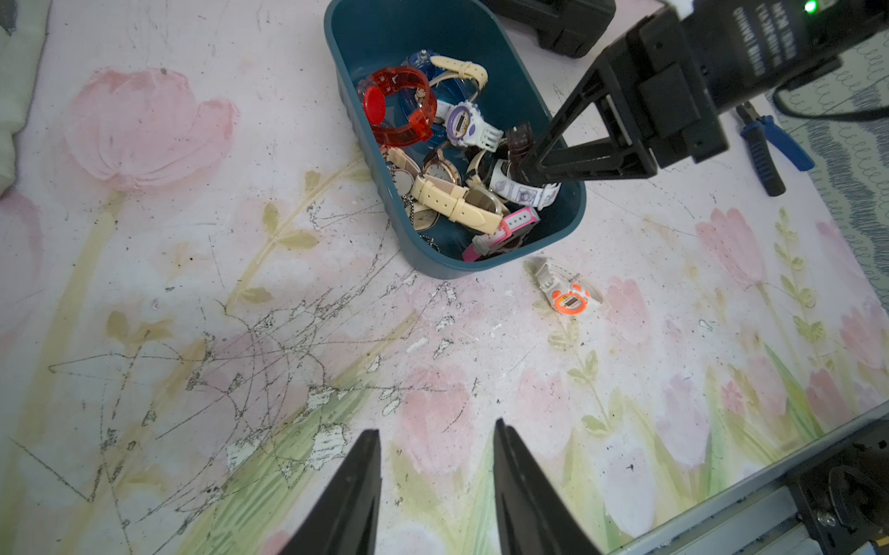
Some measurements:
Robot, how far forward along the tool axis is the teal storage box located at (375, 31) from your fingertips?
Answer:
28.1 cm
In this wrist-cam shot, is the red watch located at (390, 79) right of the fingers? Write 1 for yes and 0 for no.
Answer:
0
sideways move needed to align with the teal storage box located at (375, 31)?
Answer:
5.6 cm to the left
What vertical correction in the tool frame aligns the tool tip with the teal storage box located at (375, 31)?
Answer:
14.1 cm up
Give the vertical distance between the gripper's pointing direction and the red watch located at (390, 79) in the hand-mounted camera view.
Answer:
10.5 cm up
